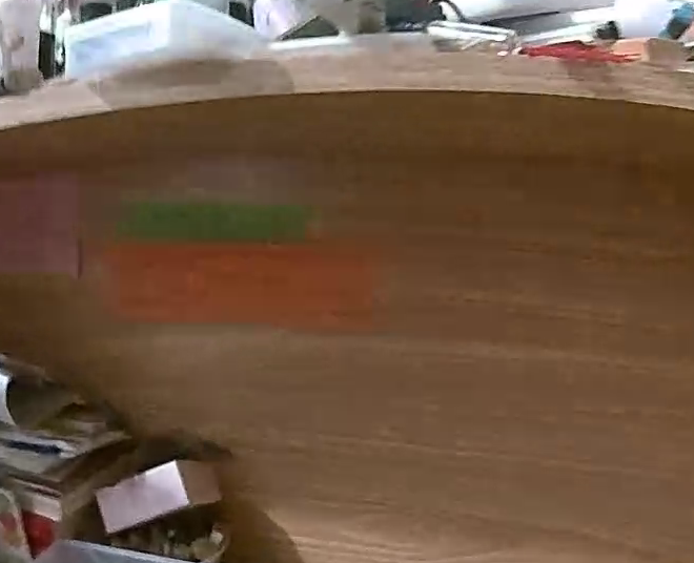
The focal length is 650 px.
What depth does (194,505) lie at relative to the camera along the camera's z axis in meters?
0.427

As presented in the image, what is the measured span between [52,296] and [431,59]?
1.311 ft

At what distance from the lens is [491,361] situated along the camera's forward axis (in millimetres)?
446

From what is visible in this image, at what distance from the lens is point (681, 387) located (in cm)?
41.9

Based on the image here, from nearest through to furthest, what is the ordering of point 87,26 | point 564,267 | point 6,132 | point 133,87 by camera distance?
1. point 87,26
2. point 133,87
3. point 6,132
4. point 564,267

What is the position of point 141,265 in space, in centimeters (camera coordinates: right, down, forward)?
(-15.7, -1.6, 48.5)

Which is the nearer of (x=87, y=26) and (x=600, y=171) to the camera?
(x=87, y=26)

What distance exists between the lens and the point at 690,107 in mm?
211

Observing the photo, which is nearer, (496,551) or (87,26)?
(87,26)

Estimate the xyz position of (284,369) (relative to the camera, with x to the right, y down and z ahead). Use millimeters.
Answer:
(-46, 65, 474)

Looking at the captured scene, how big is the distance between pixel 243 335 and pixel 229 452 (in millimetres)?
94

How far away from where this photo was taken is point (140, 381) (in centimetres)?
49.5

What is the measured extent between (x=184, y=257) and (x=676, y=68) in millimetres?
368

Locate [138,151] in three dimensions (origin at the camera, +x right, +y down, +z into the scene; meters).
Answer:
(-0.138, -0.093, 0.423)

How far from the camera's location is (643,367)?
1.393ft

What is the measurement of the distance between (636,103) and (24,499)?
0.441 m

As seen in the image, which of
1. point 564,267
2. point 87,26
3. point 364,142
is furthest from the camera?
point 564,267

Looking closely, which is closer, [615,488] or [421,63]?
[421,63]

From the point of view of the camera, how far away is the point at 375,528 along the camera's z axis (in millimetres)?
471

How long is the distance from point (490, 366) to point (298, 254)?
0.512ft

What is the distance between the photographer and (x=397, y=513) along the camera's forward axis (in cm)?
46.7

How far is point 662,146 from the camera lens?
311 mm

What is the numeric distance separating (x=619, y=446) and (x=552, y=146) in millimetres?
218
